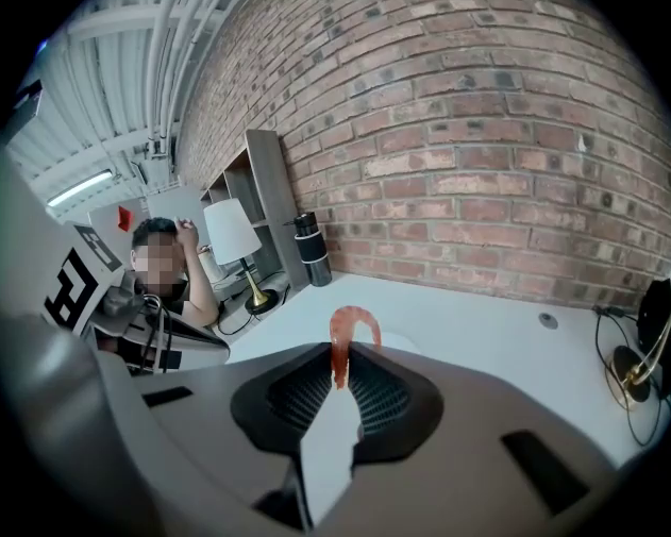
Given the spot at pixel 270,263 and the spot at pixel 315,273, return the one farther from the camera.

That's the spot at pixel 270,263.

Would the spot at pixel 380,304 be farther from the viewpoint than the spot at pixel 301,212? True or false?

false

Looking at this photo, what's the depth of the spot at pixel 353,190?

I'd say 44.1 centimeters.

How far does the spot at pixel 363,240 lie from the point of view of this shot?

The camera is 50.7 centimeters from the spot at pixel 363,240.

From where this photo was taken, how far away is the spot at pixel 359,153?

37.5 centimeters from the camera.

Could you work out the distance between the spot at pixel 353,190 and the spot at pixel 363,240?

They're about 15.8 centimeters apart.

